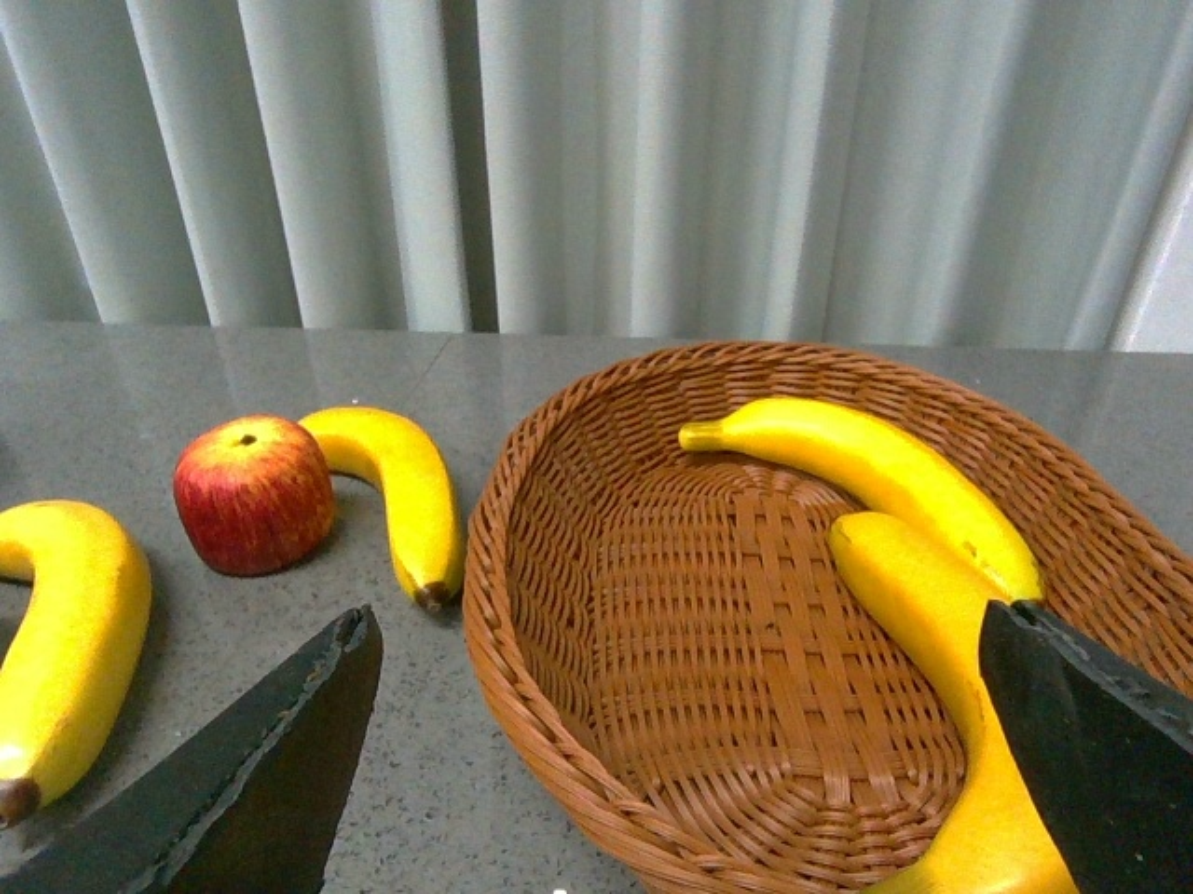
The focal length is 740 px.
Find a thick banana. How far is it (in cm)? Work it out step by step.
Location: (834, 442)
Edge pixels: (733, 412), (1024, 542)
Size in pixels = sqrt((1024 - 733)^2 + (542 - 412)^2) = 319 px
Physical size: about 15.6 cm
Depth = focal length * physical size / size in pixels = 740 * 15.6 / 319 = 36.2 cm
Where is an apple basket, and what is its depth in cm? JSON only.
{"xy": [685, 675], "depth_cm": 28.3}
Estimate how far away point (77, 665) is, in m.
0.257
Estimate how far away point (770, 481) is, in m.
0.397
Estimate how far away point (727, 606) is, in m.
0.316
